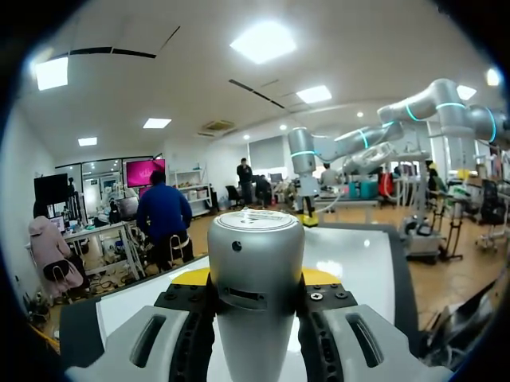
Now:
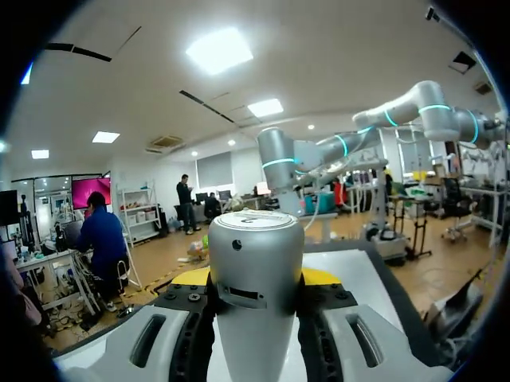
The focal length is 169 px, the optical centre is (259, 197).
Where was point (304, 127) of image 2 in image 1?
[353, 115]
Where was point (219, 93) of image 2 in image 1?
[268, 81]
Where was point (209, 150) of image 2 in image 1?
[260, 133]
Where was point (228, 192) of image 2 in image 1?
[279, 175]
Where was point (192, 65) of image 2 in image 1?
[238, 57]
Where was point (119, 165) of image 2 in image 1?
[171, 147]
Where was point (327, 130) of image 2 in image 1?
[373, 119]
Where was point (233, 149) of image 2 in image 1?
[284, 133]
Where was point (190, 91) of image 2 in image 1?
[239, 79]
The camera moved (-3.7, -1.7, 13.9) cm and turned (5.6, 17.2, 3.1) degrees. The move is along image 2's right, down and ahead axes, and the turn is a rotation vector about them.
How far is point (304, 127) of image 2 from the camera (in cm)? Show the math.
In image 1: (353, 115)
Lens distortion: too large to triangulate
Depth ≈ 419.9 cm
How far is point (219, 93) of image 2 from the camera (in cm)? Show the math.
In image 1: (268, 81)
Lens distortion: too large to triangulate
Depth ≈ 228.1 cm
